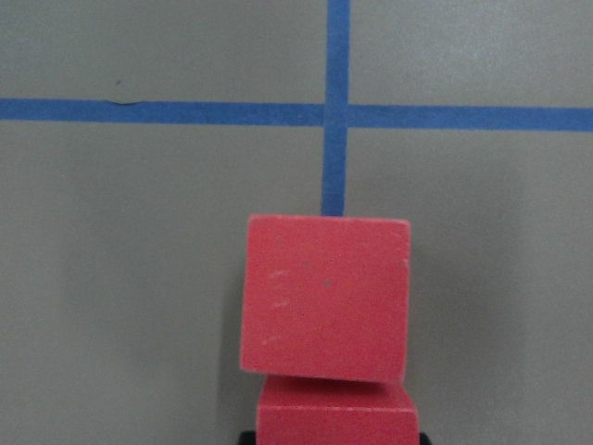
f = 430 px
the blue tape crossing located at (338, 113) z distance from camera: 0.186 metres.
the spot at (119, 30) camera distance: 0.197 metres.
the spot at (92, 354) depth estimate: 0.190 metres.
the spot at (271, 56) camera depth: 0.190 metres.
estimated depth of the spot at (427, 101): 0.183 metres.
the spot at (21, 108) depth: 0.199 metres.
